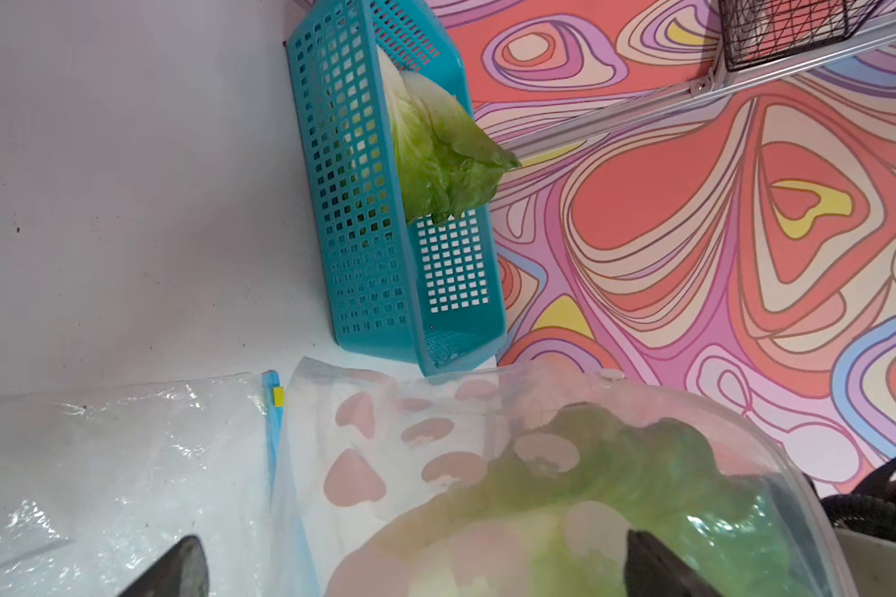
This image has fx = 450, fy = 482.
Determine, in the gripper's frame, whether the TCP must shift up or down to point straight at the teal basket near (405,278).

Down.

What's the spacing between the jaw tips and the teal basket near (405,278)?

10.2 in.

